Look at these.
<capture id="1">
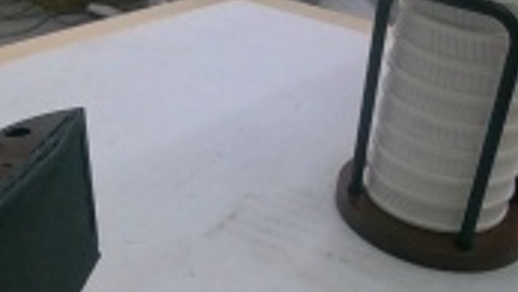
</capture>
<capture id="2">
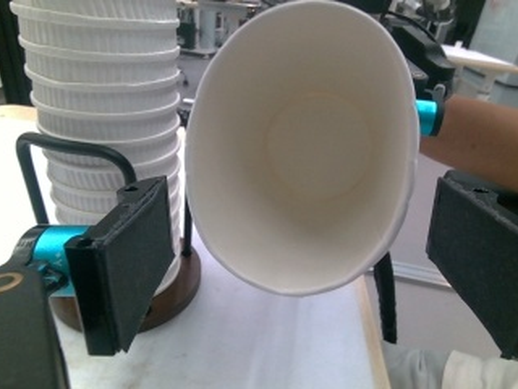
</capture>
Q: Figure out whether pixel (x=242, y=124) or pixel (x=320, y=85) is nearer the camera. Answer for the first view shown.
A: Pixel (x=242, y=124)
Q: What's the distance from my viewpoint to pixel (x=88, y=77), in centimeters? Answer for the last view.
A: About 16.7cm
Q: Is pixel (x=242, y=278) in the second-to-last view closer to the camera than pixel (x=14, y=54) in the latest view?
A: Yes
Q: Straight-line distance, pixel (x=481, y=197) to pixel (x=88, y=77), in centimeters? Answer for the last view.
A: About 16.8cm
